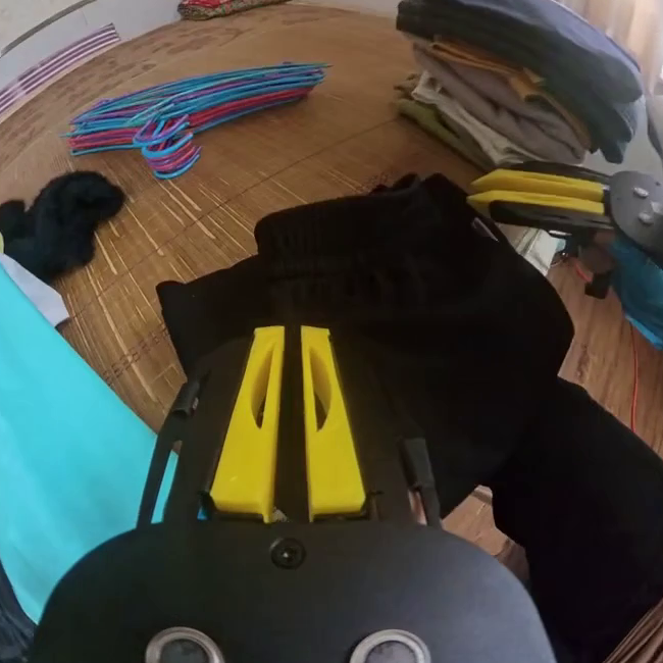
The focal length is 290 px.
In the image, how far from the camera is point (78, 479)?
0.495 ft

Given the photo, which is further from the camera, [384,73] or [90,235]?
[384,73]

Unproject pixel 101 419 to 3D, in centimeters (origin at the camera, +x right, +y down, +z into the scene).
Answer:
(-19.3, 7.7, 18.8)

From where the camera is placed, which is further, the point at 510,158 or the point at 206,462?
the point at 510,158

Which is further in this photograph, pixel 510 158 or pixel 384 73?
pixel 384 73

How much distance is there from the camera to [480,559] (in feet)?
0.150

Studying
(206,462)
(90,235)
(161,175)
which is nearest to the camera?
(206,462)

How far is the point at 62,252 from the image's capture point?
0.238m

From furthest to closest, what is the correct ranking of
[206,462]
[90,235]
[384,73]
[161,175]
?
[384,73] > [161,175] > [90,235] > [206,462]

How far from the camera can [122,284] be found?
260 mm

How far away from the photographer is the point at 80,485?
0.492 ft

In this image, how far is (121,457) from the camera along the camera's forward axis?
18.1 cm

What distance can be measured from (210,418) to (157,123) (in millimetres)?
442

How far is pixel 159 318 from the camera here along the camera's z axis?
248mm

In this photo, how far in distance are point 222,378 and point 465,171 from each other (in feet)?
1.488

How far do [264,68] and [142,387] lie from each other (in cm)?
50.9

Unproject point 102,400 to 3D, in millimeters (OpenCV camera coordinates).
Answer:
(-197, 62, 196)

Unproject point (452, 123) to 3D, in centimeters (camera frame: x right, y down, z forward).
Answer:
(19.9, -32.1, 36.6)

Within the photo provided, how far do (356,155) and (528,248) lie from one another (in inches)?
10.48

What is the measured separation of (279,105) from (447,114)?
289 mm

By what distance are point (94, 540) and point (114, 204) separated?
0.375 m

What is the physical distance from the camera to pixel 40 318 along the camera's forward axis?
0.192 meters

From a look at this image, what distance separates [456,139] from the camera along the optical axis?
0.378 metres
